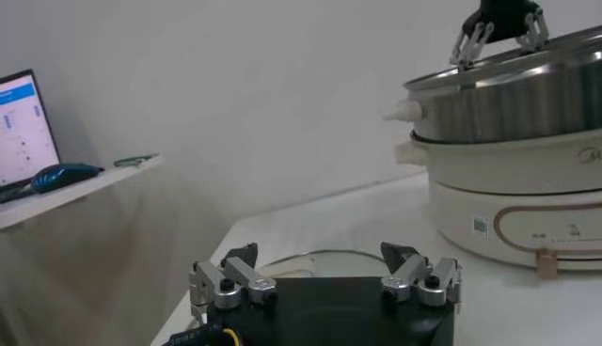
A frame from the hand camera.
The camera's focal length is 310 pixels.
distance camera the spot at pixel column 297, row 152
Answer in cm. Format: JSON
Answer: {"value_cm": 73.4}
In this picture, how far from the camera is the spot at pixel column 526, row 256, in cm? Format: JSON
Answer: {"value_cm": 31.3}
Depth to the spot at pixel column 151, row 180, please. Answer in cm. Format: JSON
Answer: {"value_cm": 78.3}
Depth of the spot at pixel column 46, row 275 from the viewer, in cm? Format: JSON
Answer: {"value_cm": 88.9}
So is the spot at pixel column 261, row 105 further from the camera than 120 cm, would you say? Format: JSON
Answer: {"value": false}
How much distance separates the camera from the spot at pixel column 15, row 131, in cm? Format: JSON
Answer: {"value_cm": 69.4}
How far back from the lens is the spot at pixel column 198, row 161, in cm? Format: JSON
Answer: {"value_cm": 75.9}
